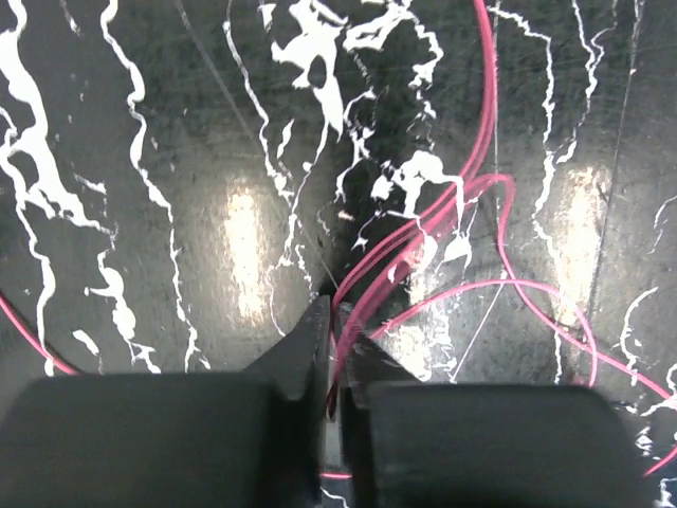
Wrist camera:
what is distance of the surface at <250, 283> to the camera
About 15.1 centimetres
In this picture, how far from the camera is the surface at <208, 159>?
About 13.8 centimetres
So how far away from us is the surface at <168, 303> in this picture?
About 15.5 centimetres
